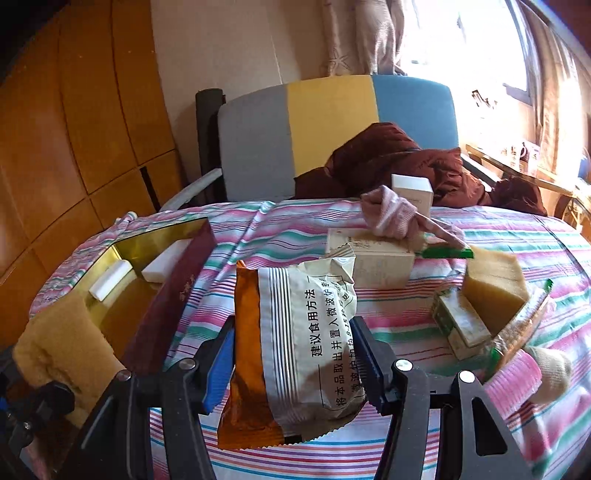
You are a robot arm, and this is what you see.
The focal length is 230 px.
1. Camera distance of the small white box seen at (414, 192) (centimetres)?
Approx. 23.8 centimetres
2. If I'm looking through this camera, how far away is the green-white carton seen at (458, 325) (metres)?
Approx. 0.154 metres
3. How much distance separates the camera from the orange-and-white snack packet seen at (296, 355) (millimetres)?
Approx. 93 millimetres
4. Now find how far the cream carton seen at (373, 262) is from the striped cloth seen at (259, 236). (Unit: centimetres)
Approx. 20.4 centimetres
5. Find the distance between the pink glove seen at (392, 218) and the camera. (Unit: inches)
Approx. 8.6 inches
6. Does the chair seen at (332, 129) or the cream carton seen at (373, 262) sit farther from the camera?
The chair
